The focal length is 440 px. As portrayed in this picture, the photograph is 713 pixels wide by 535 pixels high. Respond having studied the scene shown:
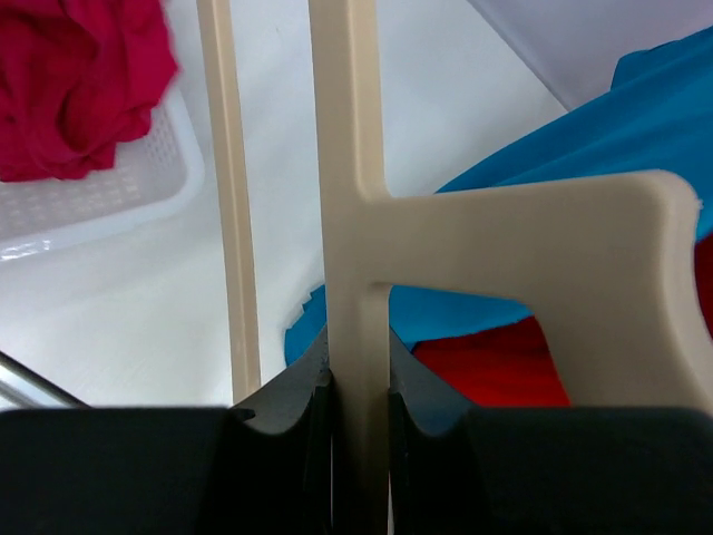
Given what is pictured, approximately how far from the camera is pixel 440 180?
0.573 m

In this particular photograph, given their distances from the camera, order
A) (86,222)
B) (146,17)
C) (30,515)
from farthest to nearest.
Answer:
(146,17) > (86,222) > (30,515)

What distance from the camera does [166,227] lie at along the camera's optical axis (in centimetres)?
42.7

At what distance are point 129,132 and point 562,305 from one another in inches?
16.12

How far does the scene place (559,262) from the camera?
6.4 centimetres

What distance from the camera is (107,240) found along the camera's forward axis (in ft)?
1.324

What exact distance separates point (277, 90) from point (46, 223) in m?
0.271

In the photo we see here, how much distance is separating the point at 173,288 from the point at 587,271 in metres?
0.419

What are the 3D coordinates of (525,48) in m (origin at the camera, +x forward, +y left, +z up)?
(0.675, -0.257, 0.350)

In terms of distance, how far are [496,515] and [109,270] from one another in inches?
17.49

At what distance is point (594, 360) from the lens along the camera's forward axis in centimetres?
6.4

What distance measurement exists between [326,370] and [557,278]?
0.054 metres

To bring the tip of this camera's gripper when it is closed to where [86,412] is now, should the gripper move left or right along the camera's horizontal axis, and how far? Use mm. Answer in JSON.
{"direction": "left", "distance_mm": 20}

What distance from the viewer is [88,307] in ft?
1.279

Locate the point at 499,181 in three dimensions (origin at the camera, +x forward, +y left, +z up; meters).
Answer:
(0.441, -0.141, 0.092)

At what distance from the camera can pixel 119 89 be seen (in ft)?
1.142

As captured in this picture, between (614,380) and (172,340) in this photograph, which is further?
(172,340)

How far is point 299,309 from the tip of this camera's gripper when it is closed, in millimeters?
327

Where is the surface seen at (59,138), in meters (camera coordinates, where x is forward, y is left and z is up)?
(0.326, 0.228, 0.101)

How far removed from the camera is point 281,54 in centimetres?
50.5

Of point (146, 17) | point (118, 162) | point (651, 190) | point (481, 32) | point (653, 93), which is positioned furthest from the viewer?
point (481, 32)

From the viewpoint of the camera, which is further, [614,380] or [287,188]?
[287,188]

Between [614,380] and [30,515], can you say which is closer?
[30,515]

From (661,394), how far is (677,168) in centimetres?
21.7

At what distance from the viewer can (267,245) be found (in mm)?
465

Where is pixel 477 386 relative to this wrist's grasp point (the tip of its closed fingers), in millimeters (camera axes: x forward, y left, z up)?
(217, -99, -76)

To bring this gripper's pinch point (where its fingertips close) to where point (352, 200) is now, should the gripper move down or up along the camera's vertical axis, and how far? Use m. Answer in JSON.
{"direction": "up", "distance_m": 0.034}
